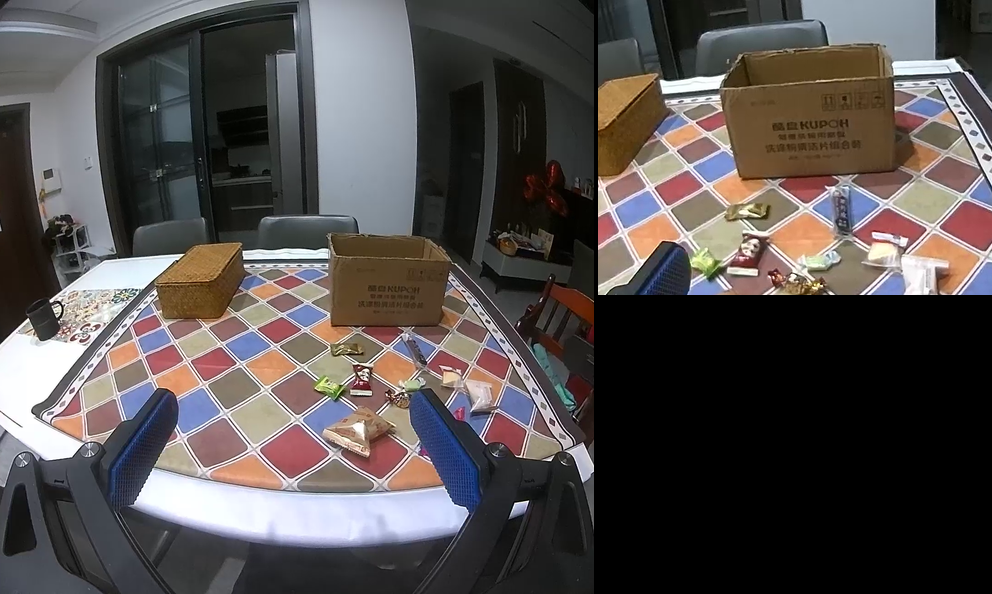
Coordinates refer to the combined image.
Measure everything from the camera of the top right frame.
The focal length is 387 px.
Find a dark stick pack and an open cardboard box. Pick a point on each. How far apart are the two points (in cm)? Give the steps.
Dark stick pack: at (842, 210), depth ≈ 47.0 cm
Open cardboard box: at (811, 110), depth ≈ 50.3 cm
Offset across the image ≈ 13.1 cm
Depth offset = 50.3 − 47.0 = 3.3 cm
Straight-line distance = √(offset across the image² + depth offset²) = √(13.1² + 3.3²) = 13.5 cm
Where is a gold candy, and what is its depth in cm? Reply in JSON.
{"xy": [748, 212], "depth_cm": 49.0}
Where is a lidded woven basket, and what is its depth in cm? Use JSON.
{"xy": [608, 125], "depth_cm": 56.4}
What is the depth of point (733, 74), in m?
0.550
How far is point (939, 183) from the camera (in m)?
0.528
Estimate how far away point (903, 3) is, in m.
1.617
